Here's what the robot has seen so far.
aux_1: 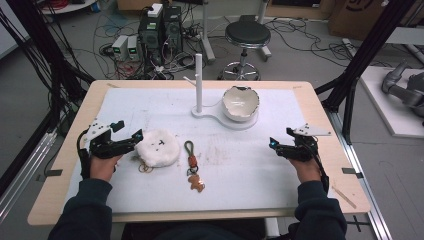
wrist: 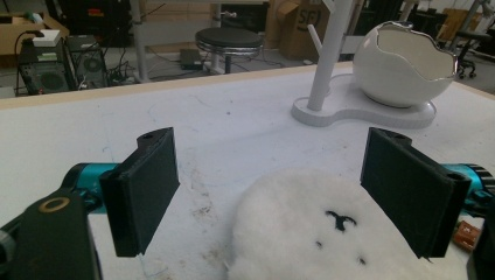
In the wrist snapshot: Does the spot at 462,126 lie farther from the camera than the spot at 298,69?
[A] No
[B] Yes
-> [A]
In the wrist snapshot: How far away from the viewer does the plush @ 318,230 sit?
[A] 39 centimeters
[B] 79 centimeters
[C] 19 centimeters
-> [C]
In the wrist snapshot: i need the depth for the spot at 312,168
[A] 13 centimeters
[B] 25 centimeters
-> [B]
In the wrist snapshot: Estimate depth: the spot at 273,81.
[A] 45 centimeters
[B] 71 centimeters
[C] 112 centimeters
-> [A]
